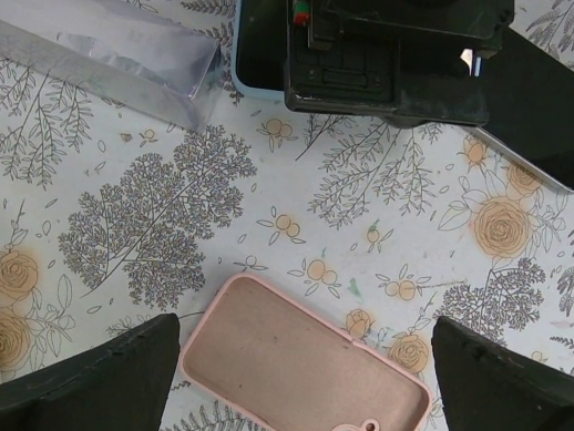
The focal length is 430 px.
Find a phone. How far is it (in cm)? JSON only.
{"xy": [554, 122], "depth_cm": 28.4}
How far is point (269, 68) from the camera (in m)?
0.235
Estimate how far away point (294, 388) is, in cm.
27.1
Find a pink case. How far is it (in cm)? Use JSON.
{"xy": [293, 371], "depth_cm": 27.1}
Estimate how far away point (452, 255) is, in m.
0.286
